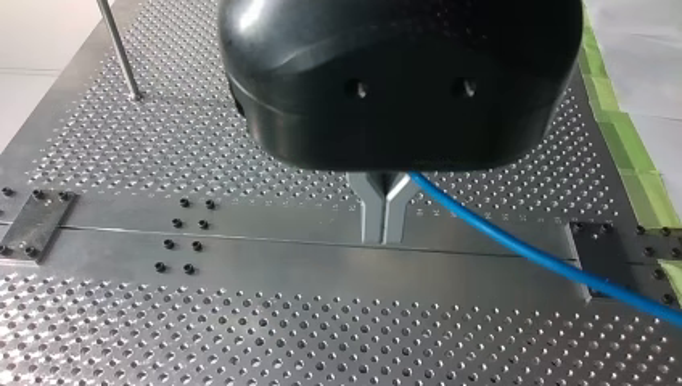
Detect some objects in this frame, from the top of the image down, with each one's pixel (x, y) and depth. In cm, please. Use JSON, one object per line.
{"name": "silver metal rod", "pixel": [135, 95], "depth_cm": 69.7}
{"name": "green tape", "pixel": [644, 185], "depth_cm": 60.9}

